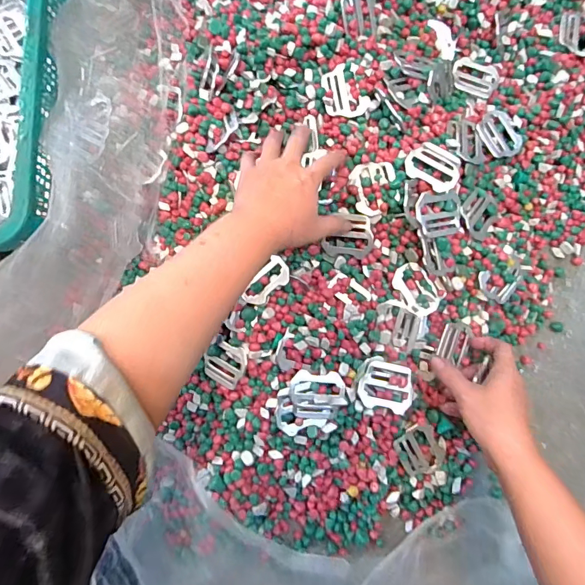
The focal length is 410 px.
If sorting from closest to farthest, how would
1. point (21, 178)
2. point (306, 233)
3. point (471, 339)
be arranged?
point (306, 233) < point (21, 178) < point (471, 339)

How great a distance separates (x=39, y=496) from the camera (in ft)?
0.579

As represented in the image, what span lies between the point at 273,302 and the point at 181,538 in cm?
28.1

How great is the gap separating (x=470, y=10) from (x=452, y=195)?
25.3 cm

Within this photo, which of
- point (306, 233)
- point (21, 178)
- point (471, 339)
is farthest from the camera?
point (471, 339)

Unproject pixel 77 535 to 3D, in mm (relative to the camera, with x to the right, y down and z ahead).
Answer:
(-92, 104, 192)

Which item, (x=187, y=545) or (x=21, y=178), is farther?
(x=187, y=545)

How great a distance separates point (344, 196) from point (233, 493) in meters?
0.343

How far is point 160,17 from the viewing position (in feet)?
1.569

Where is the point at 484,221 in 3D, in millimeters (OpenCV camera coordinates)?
(219, -81, 458)

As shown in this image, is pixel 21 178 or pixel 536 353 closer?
pixel 21 178

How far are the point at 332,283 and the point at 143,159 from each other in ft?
0.860

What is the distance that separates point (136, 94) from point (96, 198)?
0.134m

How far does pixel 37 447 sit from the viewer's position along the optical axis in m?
0.200

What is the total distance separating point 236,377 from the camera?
1.471ft

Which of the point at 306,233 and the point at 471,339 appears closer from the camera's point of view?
the point at 306,233

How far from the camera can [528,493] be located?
12.73 inches

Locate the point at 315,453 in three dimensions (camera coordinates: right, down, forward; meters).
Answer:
(0.025, 0.171, 0.455)

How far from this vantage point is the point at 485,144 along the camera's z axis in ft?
1.506

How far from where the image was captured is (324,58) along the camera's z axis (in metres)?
0.442

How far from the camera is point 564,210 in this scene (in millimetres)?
486

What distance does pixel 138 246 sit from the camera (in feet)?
1.631

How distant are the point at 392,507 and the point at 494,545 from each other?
10.6 cm
